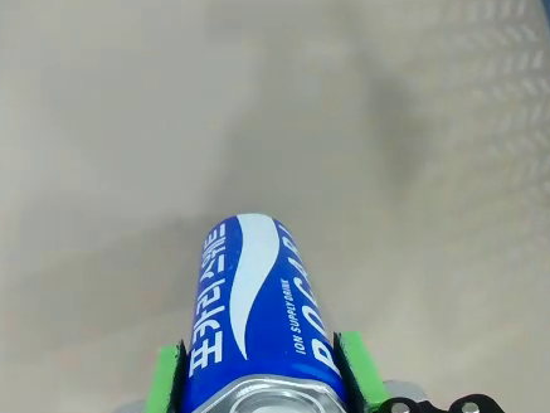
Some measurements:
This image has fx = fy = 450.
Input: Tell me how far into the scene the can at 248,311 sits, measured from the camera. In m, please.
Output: Approximately 0.135 m
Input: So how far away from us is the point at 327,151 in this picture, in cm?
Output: Approximately 25.5 cm
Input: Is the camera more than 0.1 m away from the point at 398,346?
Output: Yes
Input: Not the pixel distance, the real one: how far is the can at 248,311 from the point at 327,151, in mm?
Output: Approximately 141 mm
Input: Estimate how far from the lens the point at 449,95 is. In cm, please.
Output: Approximately 25.4 cm
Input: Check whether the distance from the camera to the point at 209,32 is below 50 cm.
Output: Yes
